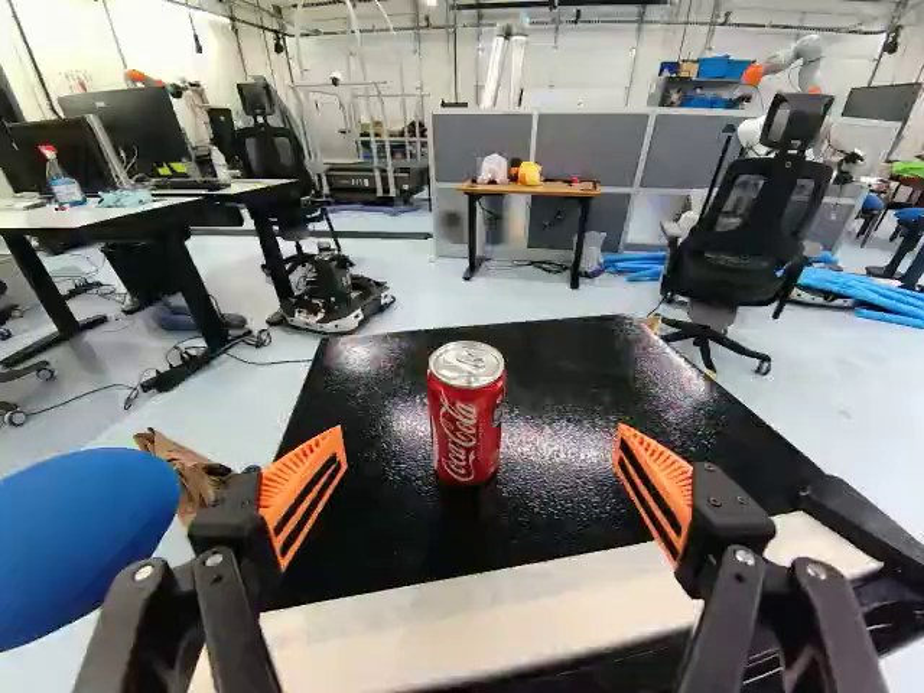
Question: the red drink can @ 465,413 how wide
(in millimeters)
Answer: 52 millimeters

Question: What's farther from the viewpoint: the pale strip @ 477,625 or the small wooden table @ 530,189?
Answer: the small wooden table

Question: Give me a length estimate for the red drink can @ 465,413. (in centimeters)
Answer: 12 centimeters

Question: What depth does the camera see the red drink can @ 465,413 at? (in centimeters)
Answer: 24 centimeters

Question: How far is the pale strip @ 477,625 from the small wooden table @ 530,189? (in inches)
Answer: 98 inches

